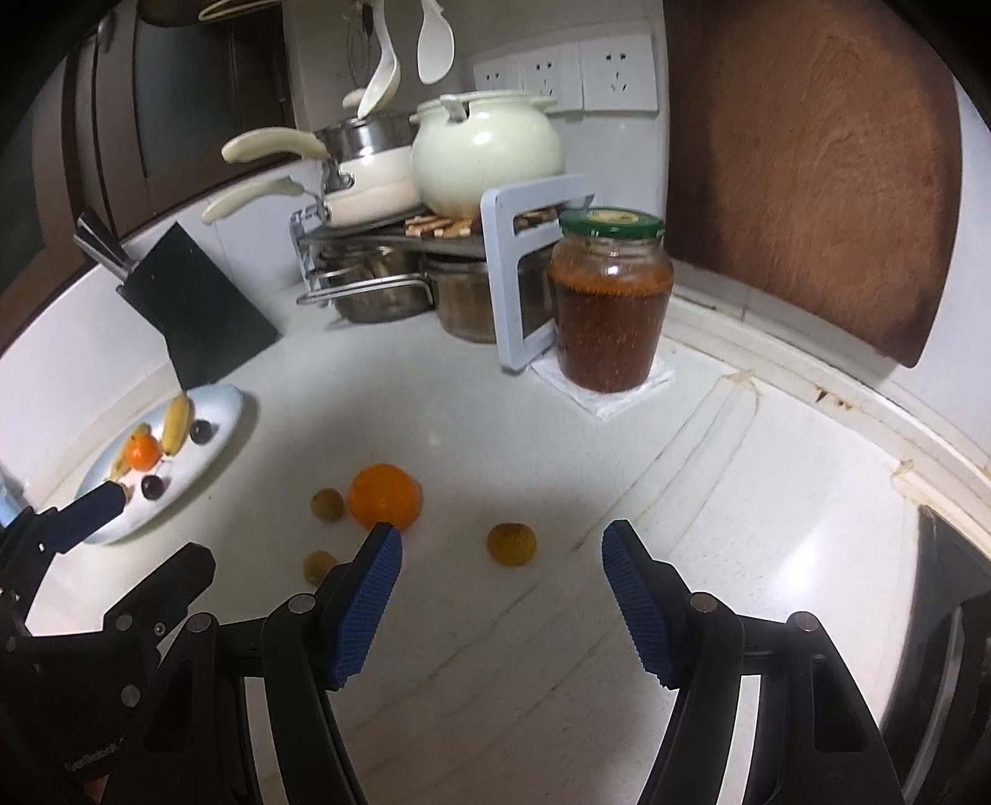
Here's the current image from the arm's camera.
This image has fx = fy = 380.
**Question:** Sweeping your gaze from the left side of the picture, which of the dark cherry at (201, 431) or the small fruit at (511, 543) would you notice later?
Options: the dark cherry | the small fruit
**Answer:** the small fruit

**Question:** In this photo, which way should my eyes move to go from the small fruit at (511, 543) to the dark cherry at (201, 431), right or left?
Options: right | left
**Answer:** left

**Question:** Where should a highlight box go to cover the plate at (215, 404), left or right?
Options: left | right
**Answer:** left

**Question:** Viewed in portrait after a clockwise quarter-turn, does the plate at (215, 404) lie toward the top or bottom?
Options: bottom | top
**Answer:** top

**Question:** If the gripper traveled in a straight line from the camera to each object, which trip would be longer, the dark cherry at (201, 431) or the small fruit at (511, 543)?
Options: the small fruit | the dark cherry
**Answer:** the dark cherry

